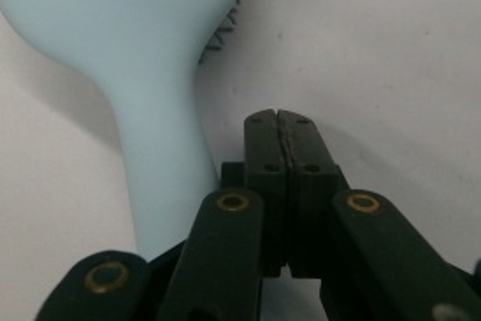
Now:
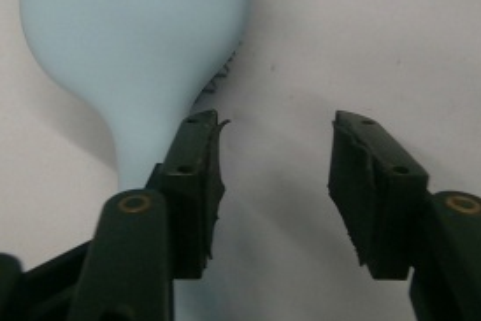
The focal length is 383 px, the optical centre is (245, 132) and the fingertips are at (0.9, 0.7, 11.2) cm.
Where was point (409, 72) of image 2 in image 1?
[438, 44]
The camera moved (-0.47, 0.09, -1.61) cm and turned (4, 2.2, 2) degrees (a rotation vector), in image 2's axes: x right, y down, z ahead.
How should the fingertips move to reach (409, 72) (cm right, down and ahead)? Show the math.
Match in image 1: (438, 44)
Lens distortion: small
With the camera's turn undone = (438, 44) rotated by (-4, -2.2, -2) degrees = (415, 67)
Parallax in x = 415 - 409 = 6 px, too small to triangulate
Depth ≈ 13.8 cm
Right of the camera = (x - centre x) × depth / focal length = (409 - 245) × 13.8 / 383 = 5.9 cm
Down from the camera = (y - centre y) × depth / focal length = (72 - 132) × 13.8 / 383 = -2.2 cm
Offset = (right, down, depth) - fingertips = (5.9, -2.2, 13.8) - (0.9, 0.7, 11.2) = (5.0, -2.9, 2.6) cm
If I closed now, would that point be between the fingertips? no
